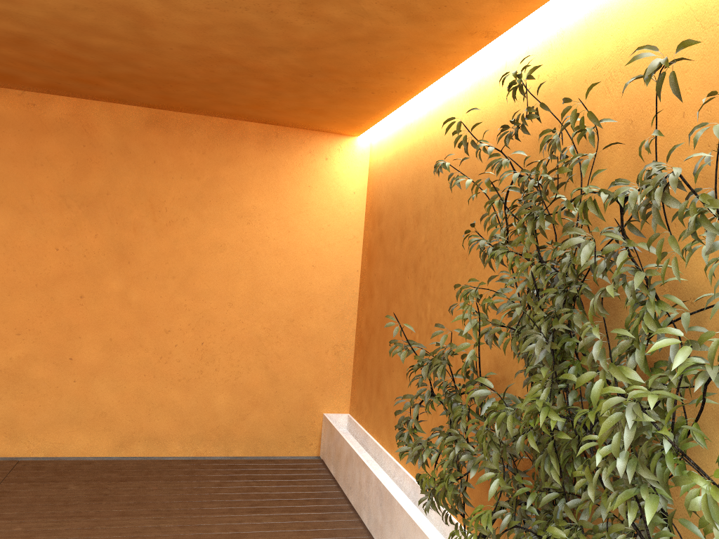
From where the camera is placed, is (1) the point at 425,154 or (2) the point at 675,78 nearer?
(2) the point at 675,78

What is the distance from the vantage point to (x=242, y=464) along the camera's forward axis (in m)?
5.34

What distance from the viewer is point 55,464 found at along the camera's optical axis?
16.4 ft

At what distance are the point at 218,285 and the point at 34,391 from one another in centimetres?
172

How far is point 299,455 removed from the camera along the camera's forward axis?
5743 millimetres

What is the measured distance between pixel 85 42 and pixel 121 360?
268 cm

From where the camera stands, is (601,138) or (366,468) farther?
(366,468)

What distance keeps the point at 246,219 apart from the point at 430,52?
2.64m

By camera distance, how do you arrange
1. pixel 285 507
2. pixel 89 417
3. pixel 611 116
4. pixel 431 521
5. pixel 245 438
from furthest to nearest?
1. pixel 245 438
2. pixel 89 417
3. pixel 285 507
4. pixel 431 521
5. pixel 611 116

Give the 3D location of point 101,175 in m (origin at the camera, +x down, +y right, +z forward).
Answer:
(-0.80, -2.17, 5.25)

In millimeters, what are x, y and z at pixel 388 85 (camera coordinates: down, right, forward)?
(-1227, 195, 4162)

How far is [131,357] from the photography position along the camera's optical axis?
5.34 m

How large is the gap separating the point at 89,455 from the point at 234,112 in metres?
3.15

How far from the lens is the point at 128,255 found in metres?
5.32

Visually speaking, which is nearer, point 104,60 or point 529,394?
point 529,394

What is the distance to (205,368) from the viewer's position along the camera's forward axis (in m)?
5.50

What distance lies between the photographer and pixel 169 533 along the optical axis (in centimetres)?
391

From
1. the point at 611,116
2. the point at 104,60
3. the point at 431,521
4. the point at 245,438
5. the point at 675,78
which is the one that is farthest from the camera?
the point at 245,438

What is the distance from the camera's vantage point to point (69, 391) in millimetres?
5217

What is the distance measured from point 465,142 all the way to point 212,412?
3.64 meters

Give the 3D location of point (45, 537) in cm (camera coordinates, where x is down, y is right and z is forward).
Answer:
(161, -188, 373)

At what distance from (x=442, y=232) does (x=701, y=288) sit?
7.07ft

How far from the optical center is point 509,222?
3.17m
